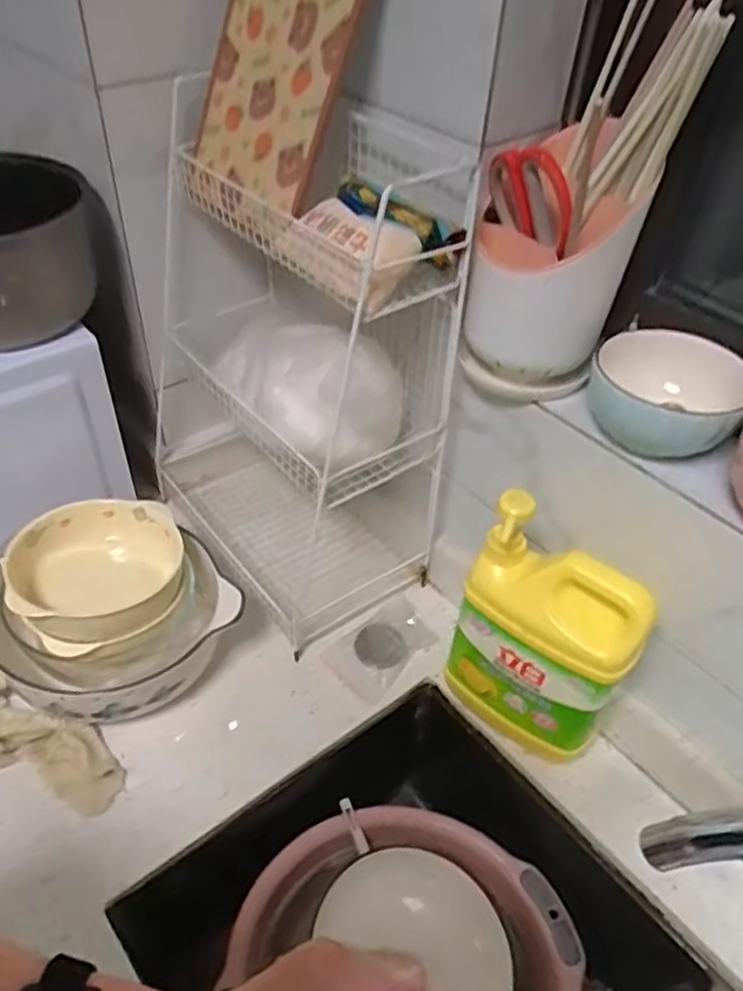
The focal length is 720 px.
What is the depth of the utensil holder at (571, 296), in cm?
57.7
